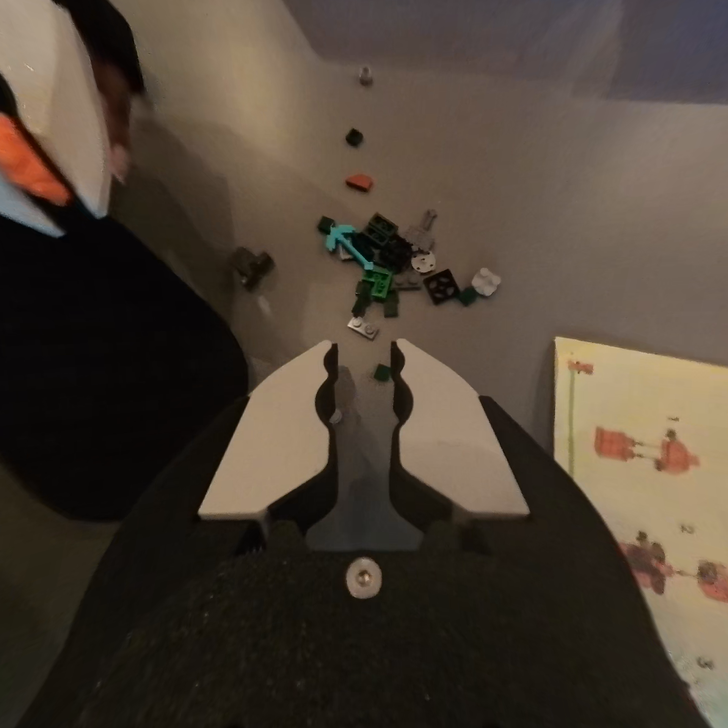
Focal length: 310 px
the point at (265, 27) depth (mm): 206
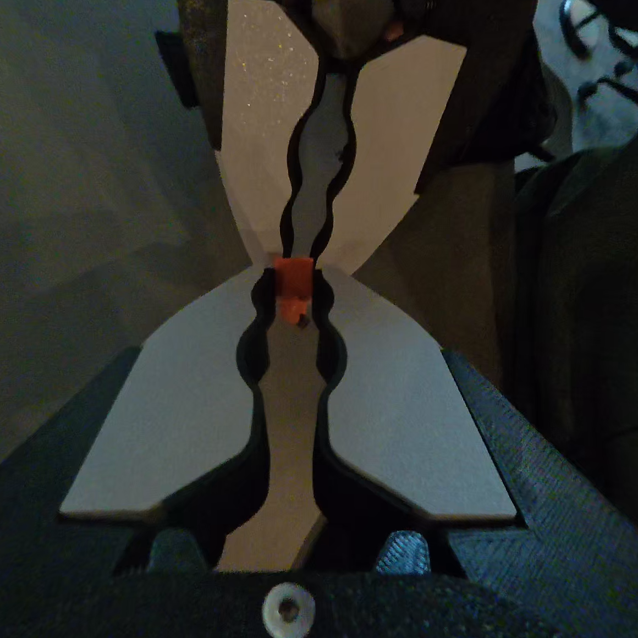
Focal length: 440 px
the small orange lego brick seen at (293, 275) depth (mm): 135
